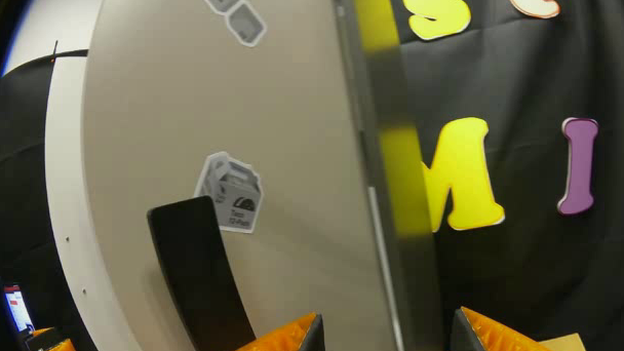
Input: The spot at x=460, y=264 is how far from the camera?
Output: I'd say 749 mm.
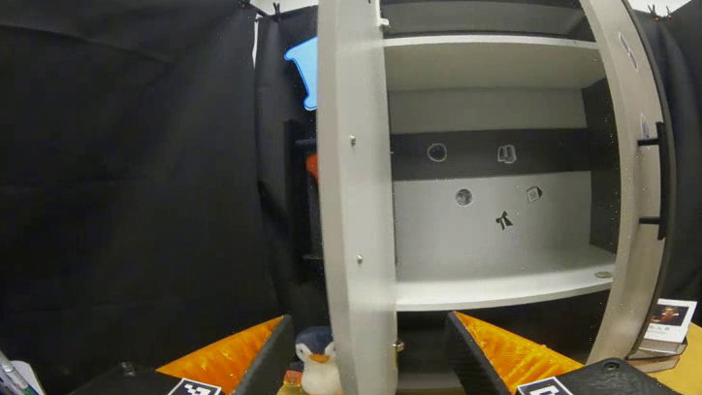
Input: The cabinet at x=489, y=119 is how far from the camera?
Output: I'd say 630 mm.
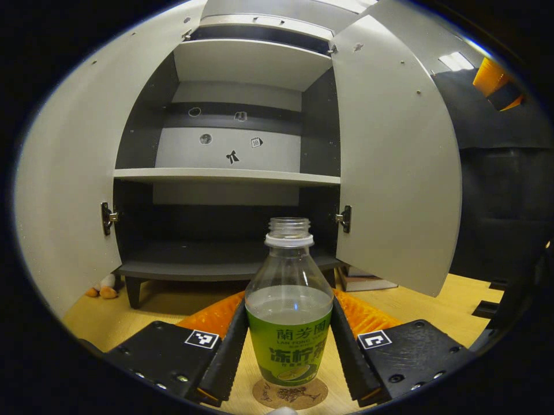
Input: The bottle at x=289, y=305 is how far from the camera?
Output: I'd say 94 mm.
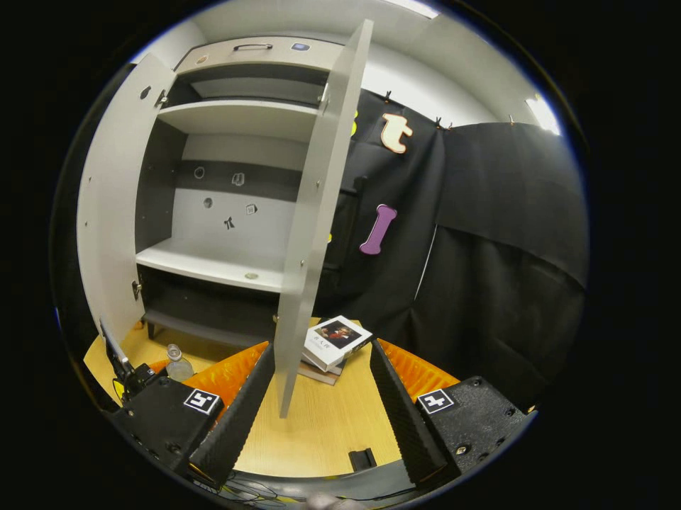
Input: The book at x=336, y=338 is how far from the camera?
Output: I'd say 633 mm.
